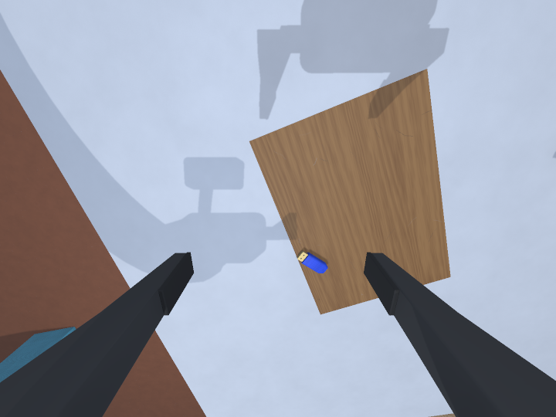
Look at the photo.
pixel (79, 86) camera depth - 228 millimeters
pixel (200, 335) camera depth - 359 millimeters
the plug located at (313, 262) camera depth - 297 millimeters
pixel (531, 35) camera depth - 215 millimeters
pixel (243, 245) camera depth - 298 millimeters
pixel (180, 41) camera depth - 214 millimeters
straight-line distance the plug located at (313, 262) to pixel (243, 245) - 101 millimeters
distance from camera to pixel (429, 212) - 282 millimeters
